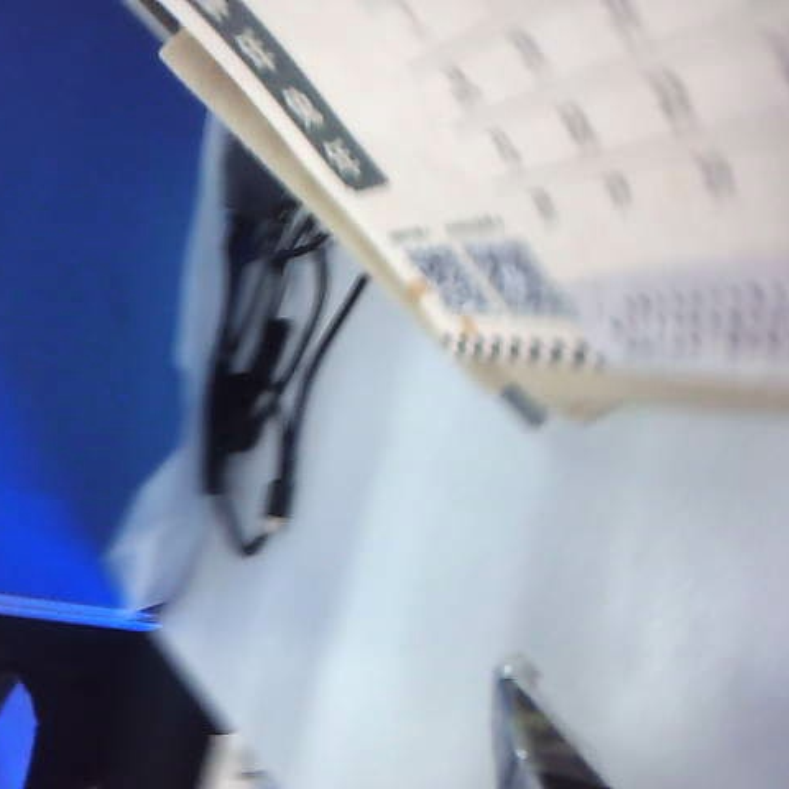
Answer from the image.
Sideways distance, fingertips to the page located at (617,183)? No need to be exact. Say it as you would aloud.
four centimetres to the right
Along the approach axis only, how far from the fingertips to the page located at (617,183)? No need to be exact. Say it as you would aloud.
three centimetres
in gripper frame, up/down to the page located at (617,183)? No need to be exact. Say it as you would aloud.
five centimetres up
